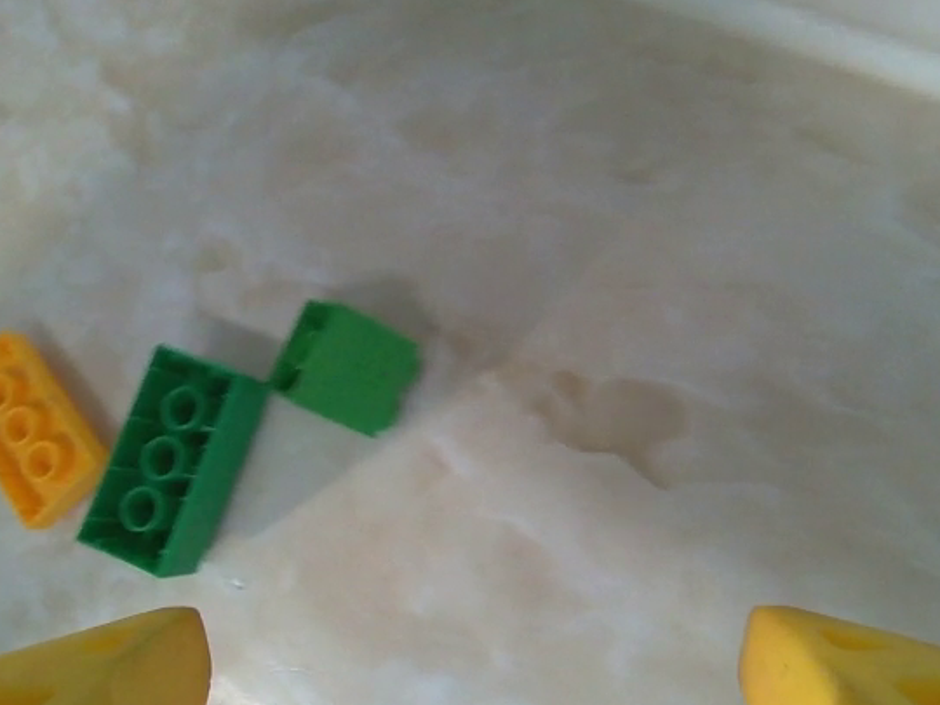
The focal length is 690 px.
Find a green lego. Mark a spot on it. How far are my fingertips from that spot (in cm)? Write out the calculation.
Where the fingertips would meet: pixel (476, 642), depth: about 9.3 cm
Green lego: pixel (180, 453), depth: about 20.3 cm
Ahead = object depth - fingertip depth = 20.3 - 9.3 = 11.0 cm
Right of the fingertips: about -8.8 cm
Down from the fingertips: about -1.4 cm
Straight-line distance = sqrt(ahead^2 + right^2 + down^2) = sqrt(11.0^2 + (-8.8)^2 + (-1.4)^2) = 14.2 cm
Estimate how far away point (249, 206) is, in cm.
24.1
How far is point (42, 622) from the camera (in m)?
0.225
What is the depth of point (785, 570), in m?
0.186
